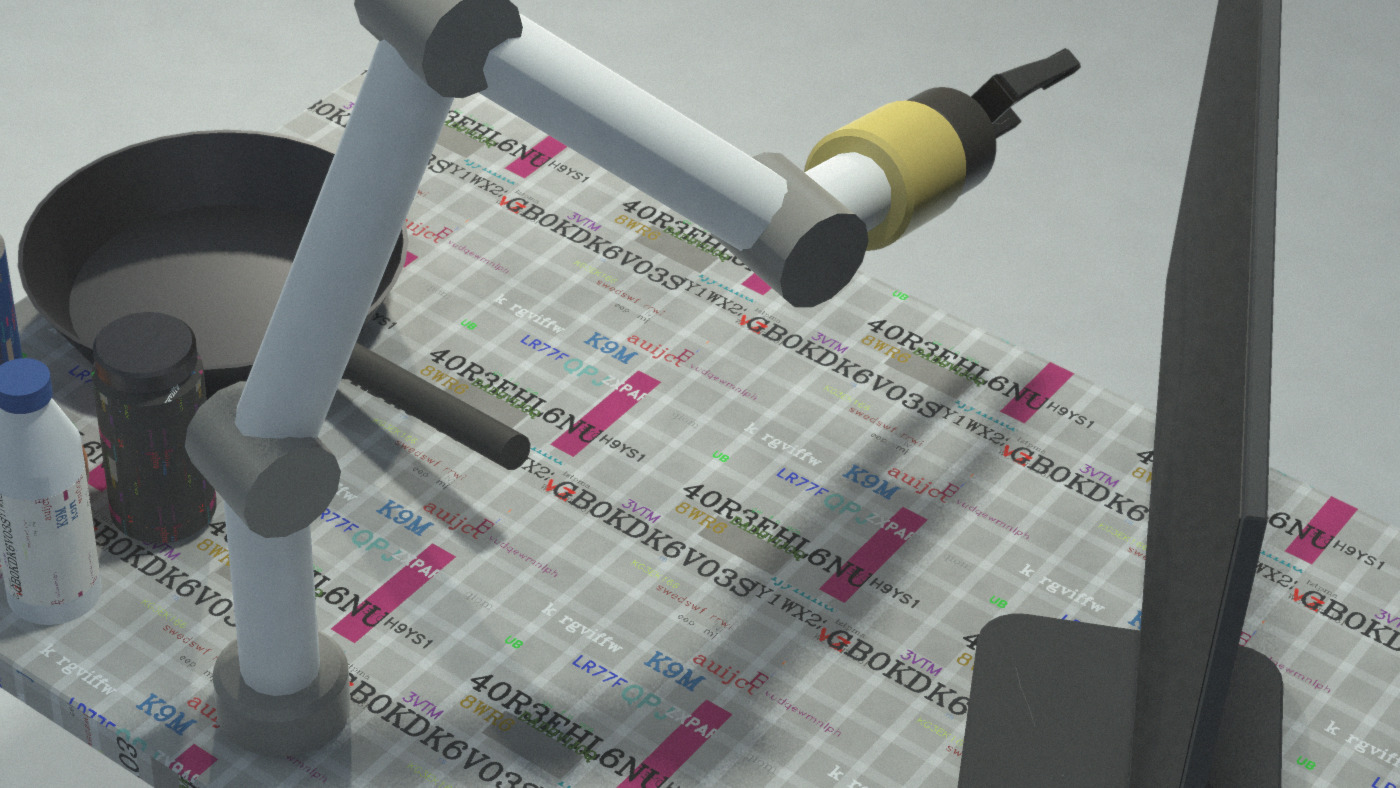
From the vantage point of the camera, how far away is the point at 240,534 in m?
1.44

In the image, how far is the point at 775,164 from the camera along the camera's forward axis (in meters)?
1.41

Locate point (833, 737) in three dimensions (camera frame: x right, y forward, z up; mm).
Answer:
(72, 1550, -186)

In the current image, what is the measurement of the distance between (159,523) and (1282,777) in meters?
0.64

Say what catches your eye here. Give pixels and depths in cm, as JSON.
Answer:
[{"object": "jar", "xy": [150, 426], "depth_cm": 157.5}]

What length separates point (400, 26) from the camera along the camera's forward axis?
4.289 ft

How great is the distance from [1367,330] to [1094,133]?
1.315 feet

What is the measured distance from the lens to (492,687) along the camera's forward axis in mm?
1568

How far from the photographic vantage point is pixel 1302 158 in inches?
121.11

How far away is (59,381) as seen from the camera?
5.721 feet

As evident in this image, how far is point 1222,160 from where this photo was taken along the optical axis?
134.2 centimetres

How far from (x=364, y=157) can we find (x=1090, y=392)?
0.60 metres

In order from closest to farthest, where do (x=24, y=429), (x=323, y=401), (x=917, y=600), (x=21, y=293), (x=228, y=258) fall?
(x=323, y=401) → (x=24, y=429) → (x=917, y=600) → (x=228, y=258) → (x=21, y=293)

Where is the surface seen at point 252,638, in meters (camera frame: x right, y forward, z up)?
(-0.232, 1.485, -0.127)

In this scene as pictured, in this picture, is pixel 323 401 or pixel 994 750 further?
pixel 994 750

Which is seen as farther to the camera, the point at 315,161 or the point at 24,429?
the point at 315,161

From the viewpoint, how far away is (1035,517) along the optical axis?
1.69 metres

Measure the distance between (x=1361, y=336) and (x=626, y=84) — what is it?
5.413 feet
